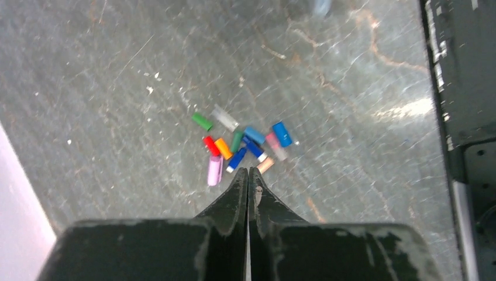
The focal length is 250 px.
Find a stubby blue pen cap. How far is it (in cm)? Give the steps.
Location: (281, 133)
Opposite edges: (276, 123), (288, 145)
Apparent size = sqrt((288 - 276)^2 + (145 - 123)^2) = 25 px
True size ≈ 3.2 cm
Depth = focal length * true size / apparent size = 250 * 3.2 / 25 = 32.0 cm
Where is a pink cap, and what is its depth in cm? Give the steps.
Location: (216, 163)
Opposite edges: (214, 185), (216, 156)
Apparent size = sqrt((216 - 214)^2 + (185 - 156)^2) = 29 px
True size ≈ 4.3 cm
Depth = focal length * true size / apparent size = 250 * 4.3 / 29 = 37.1 cm
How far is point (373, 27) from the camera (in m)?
0.277
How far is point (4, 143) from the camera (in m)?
0.490
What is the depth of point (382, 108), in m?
0.296
